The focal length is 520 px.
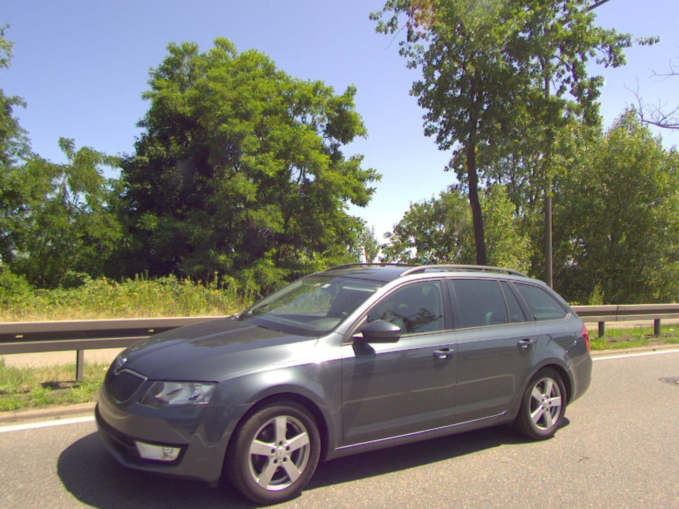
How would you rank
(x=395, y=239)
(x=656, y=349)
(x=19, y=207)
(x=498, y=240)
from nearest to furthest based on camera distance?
(x=656, y=349)
(x=19, y=207)
(x=498, y=240)
(x=395, y=239)

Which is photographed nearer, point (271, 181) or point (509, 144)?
point (509, 144)

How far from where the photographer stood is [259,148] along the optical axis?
19998 millimetres

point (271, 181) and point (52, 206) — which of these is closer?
point (52, 206)

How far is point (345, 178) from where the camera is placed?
20461 millimetres

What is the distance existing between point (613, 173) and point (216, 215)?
15.4m

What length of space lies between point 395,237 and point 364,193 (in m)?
9.48

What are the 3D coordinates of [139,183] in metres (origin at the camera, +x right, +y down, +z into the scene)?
(-8.16, -2.81, 20.30)

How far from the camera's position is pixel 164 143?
21.7 m

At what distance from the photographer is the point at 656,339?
10984 millimetres

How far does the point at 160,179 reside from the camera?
67.9 ft

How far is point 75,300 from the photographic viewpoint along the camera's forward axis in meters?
14.7

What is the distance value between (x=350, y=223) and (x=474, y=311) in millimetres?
18963

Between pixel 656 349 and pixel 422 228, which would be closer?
pixel 656 349

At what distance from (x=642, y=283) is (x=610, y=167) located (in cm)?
450

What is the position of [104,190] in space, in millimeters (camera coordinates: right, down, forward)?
(-9397, -2451, 19762)

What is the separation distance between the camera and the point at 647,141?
2015 centimetres

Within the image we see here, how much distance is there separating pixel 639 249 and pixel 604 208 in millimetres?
2057

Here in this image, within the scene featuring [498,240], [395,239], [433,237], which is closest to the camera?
[498,240]

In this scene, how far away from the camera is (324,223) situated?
71.3 ft

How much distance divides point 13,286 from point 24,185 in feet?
13.0

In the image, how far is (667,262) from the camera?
69.4 feet

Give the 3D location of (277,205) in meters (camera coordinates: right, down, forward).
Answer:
(-2.53, -1.91, 20.67)
